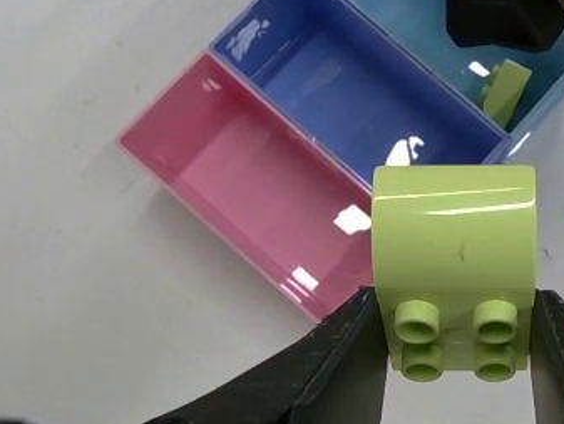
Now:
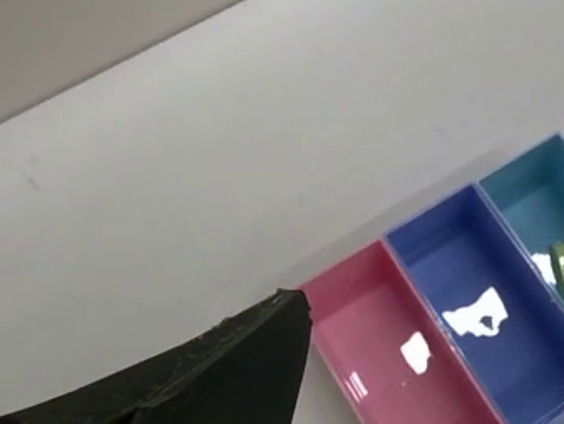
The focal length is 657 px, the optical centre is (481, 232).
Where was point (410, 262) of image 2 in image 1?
[263, 80]
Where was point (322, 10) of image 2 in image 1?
out of view
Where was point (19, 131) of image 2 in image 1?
out of view
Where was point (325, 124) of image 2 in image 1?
out of view
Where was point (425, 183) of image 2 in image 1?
out of view
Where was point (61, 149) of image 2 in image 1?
out of view
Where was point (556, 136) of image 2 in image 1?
out of view
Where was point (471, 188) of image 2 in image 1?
out of view
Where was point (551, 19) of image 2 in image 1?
out of view
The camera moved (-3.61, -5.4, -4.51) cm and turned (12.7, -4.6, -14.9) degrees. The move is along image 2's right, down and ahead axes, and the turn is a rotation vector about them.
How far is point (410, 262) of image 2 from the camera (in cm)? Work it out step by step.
Same point in image 1: (263, 80)
Lens distortion: small
Corrected for the turn = (263, 80) rotated by (-12.7, 4.6, 14.9) degrees = (351, 187)
Disparity in y = 187 - 262 = -75 px
Pixels from centre = 187 - 232 = -45 px
Depth = (focal length * move down - pixels from centre * move ahead) / disparity = (657 * (-5.4) - (-45) * (-4.51)) / (-75) = (-3547.8 - 202.95) / (-75) = -3750.75 / (-75) = 50.0 cm
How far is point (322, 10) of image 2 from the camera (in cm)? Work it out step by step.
Same point in image 1: out of view, so can't triangulate
Depth ~ 58.8 cm
